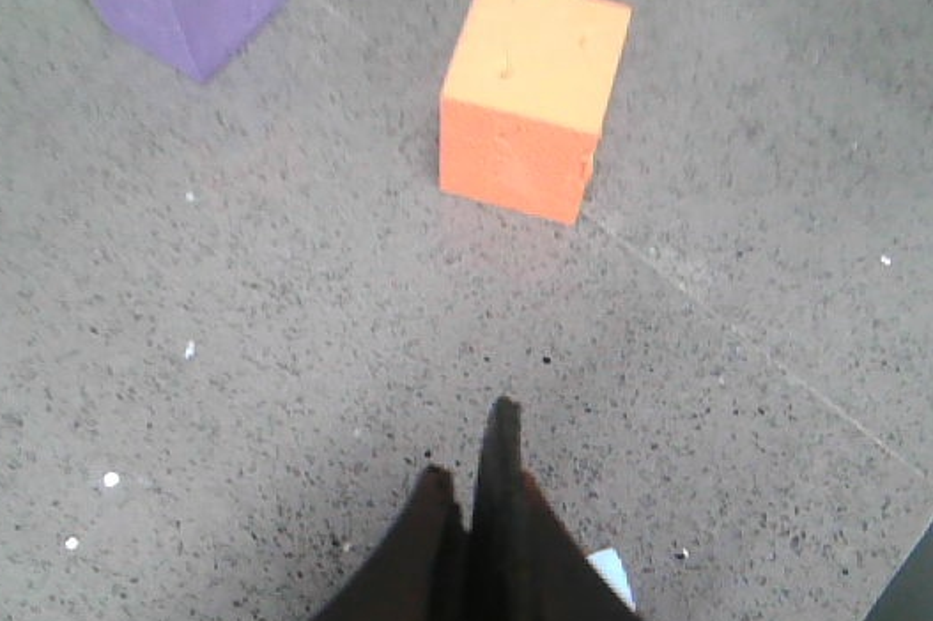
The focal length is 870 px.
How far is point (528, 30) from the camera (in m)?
0.327
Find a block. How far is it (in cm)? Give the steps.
Pixel: (528, 82)
Edges: (447, 77), (603, 115)
Apparent size = √((603 - 447)² + (115 - 77)²) = 161 px
Real size ≈ 5.8 cm
Depth = focal length × real size / apparent size = 870 × 5.8 / 161 = 31.3 cm
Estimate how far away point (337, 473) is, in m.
0.315
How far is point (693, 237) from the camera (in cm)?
36.3
